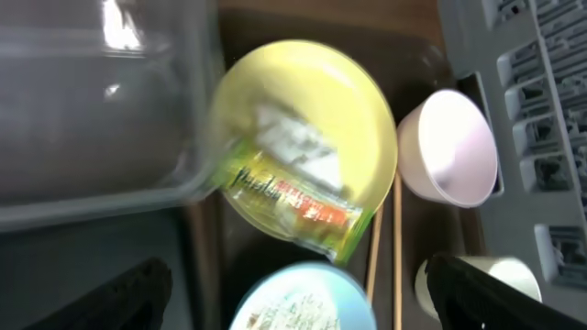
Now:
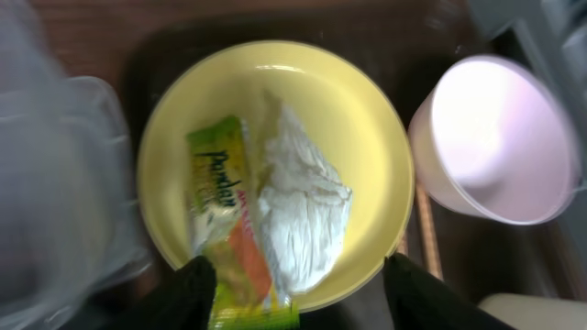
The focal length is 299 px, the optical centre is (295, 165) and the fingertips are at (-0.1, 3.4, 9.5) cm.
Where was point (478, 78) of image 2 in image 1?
[448, 106]
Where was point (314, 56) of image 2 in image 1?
[346, 64]
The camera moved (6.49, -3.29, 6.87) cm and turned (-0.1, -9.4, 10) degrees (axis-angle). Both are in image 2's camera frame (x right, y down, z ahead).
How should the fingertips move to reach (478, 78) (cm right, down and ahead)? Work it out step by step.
Match in image 1: (448, 106)
Lens distortion: small
Without the rotation = (448, 106) rotated by (0.1, 9.4, -10) degrees = (501, 66)
Disparity in x = 501 − 478 = 23 px
Pixels from centre = 501 − 295 = 206 px
Depth = (focal length × move right − pixels from centre × move ahead) / disparity = (299 × 6.49 − 206 × 6.87) / 23 = (1940.51 − 1415.22) / 23 = 525.29 / 23 = 22.8 cm
Right of the camera ≈ 14.1 cm
Down from the camera ≈ -6.8 cm
From the fingertips = (right, down, depth) − fingertips = (14.1, -6.8, 22.8) − (-0.1, 3.4, 9.5) = (14.2, -10.2, 13.3) cm
Would the fingertips close on that exact spot? no
